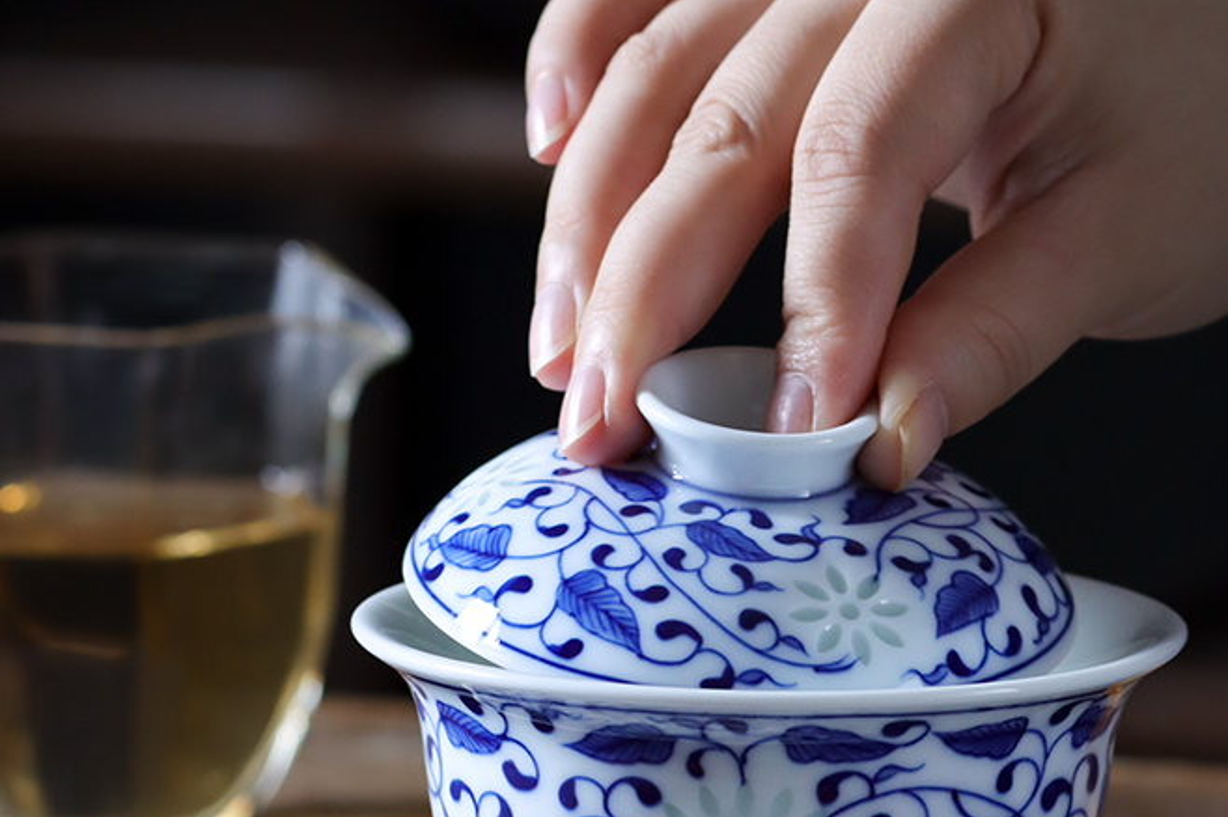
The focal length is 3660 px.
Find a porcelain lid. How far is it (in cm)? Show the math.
Pixel: (734, 554)
Edge pixels: (415, 532), (1060, 579)
Apparent span = sqrt((1060 - 415)**2 + (579 - 532)**2) = 647 px
True span ~ 7.9 cm
Depth = focal length * true span / apparent span = 3660 * 7.9 / 647 = 44.7 cm
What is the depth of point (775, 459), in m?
0.450
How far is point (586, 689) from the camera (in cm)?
42.3
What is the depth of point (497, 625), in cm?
43.8
